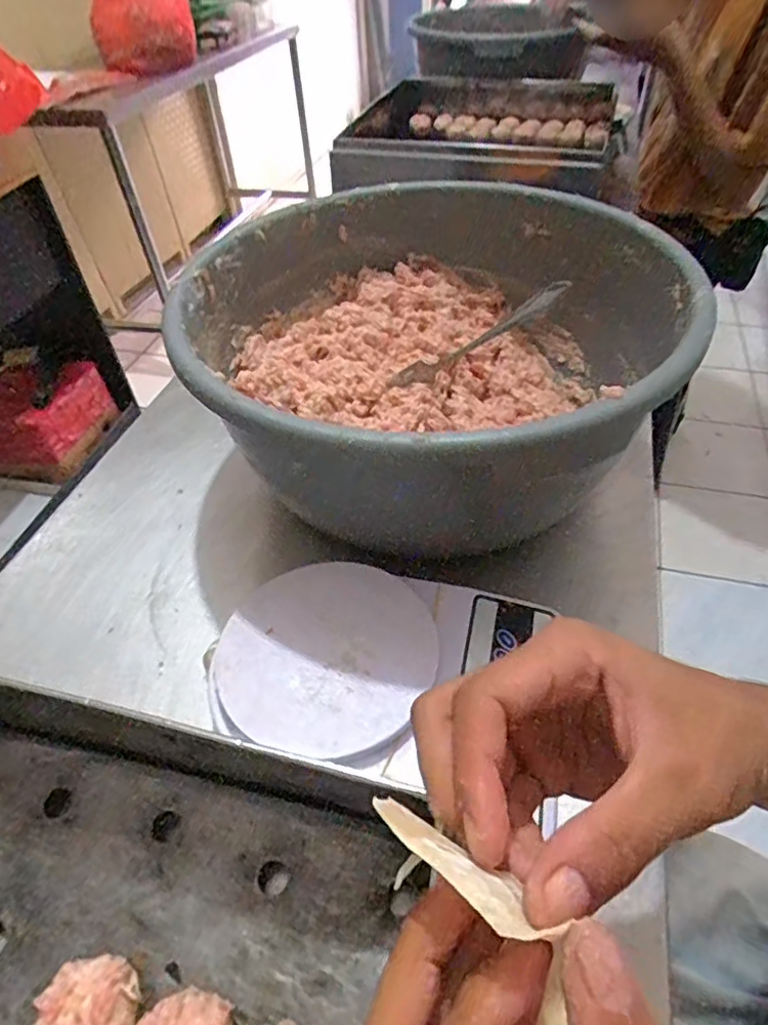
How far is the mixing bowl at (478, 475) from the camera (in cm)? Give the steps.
Opposite edges: (162, 334), (714, 334)
True size ~ 43.5 cm
Apparent size = 714 - 162 = 552 px
Focal length ~ 590 px
Depth = focal length * true size / apparent size = 590 * 43.5 / 552 = 46.5 cm
